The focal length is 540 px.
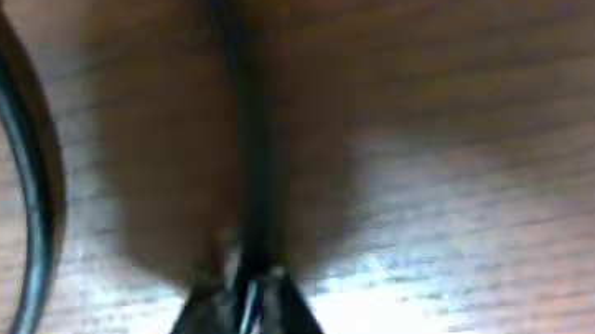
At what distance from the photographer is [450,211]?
0.092 metres

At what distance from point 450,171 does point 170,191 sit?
0.046 m

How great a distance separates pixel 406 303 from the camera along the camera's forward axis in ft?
0.325

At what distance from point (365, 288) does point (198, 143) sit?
0.128 ft

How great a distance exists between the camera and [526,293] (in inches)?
3.88

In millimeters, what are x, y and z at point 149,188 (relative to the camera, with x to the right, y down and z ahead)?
(-25, 4, 89)

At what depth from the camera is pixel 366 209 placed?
9.1 cm

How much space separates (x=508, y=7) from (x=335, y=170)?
0.035m

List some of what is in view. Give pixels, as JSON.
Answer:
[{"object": "thin black cable", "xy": [246, 96]}]

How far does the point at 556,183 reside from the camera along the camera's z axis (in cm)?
9.0

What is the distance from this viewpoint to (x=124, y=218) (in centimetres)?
9.1

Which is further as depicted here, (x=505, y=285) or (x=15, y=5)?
(x=505, y=285)

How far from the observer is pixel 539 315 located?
10.0cm

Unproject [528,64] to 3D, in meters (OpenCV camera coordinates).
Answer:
(0.034, -0.015, 0.082)

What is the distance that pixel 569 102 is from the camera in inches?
3.35

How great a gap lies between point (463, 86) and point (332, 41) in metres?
0.021
